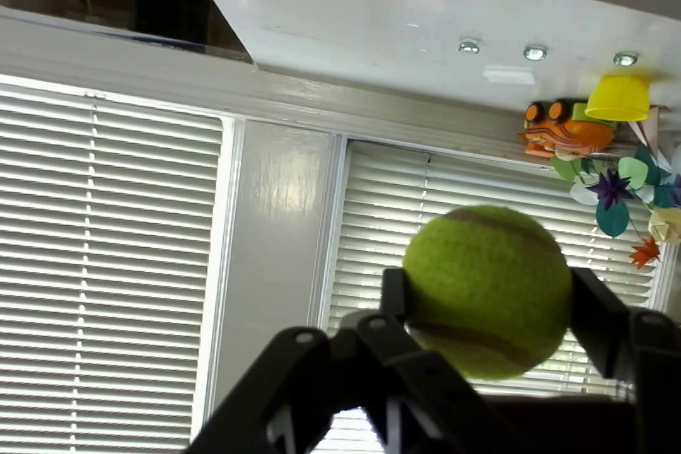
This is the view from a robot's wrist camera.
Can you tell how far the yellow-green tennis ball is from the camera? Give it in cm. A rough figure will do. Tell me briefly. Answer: Roughly 14 cm from the viewpoint.
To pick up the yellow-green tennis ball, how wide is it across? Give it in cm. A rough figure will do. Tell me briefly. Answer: It measures about 5 cm.
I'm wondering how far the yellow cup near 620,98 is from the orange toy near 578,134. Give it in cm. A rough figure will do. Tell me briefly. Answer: Looks like 14 cm.
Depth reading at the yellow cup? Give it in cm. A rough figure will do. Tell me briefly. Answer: The camera is 44 cm from the yellow cup.
